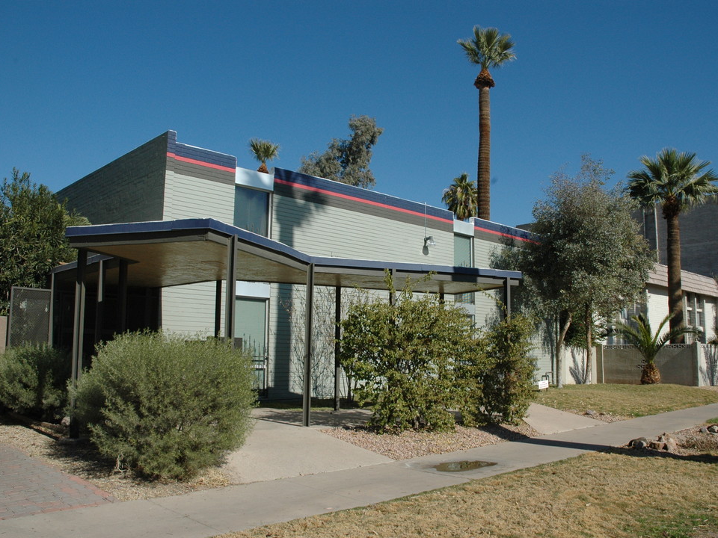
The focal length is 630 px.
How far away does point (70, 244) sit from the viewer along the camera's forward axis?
9437 mm

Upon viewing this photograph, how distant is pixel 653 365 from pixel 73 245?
22.5m

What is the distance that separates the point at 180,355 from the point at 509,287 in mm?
9053

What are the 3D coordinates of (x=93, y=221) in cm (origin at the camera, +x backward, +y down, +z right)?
(-1829, -137, -767)

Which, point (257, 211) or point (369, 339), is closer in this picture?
point (369, 339)

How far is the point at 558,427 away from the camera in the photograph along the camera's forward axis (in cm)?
1328

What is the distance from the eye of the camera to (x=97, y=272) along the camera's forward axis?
12.8 m

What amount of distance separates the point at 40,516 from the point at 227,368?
8.14 feet

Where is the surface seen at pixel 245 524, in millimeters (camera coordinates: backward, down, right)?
(-5997, 2431, -1077)

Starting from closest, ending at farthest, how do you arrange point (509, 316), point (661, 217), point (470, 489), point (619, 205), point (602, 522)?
point (602, 522)
point (470, 489)
point (509, 316)
point (619, 205)
point (661, 217)

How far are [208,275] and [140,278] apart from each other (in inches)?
66.6

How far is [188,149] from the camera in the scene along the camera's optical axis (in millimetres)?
15609

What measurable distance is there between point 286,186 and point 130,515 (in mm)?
12237

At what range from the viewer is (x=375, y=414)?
11.1 metres

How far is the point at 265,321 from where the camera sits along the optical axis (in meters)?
17.0

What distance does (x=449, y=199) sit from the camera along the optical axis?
39.6 metres

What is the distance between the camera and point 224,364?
7766mm

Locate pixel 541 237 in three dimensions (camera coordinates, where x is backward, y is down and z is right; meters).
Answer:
(-23.42, -1.17, 6.88)

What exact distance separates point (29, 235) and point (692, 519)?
14.3 m

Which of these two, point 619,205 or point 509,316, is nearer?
point 509,316

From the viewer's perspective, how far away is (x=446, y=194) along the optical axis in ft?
131

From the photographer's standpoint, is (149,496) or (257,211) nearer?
(149,496)

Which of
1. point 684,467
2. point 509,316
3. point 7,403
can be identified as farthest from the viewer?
point 509,316
